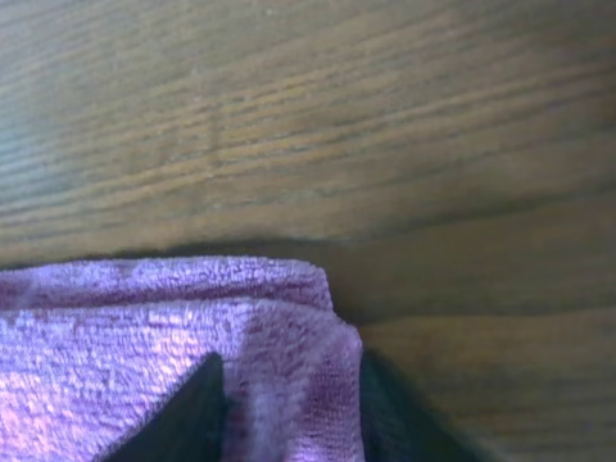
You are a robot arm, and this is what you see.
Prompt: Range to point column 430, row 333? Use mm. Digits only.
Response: 120

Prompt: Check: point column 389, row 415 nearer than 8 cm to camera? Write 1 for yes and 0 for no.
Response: 1

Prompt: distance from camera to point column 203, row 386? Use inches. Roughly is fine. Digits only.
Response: 3

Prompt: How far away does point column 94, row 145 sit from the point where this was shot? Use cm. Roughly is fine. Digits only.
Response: 18

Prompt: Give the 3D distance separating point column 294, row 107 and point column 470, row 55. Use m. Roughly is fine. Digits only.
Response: 0.06

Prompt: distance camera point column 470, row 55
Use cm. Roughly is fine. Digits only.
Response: 14

